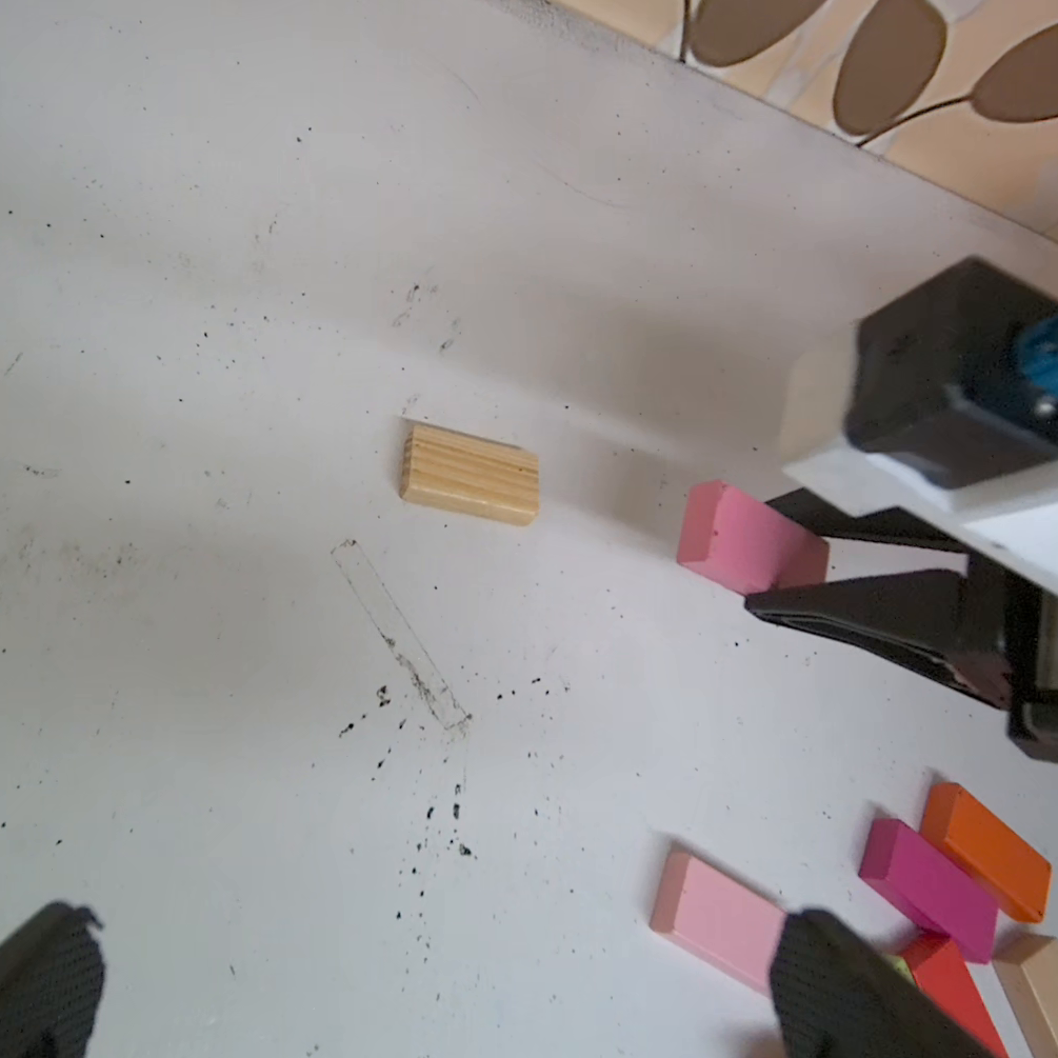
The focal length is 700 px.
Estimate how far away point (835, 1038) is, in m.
0.082
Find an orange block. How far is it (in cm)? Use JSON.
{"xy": [960, 823], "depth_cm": 32.6}
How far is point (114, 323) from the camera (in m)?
0.295
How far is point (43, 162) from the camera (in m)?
0.310
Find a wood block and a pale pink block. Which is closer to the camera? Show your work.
Wood block: at (461, 473), depth ≈ 30.5 cm
Pale pink block: at (714, 916), depth ≈ 27.4 cm
Compare the depths: 27.4 < 30.5
Closer: pale pink block
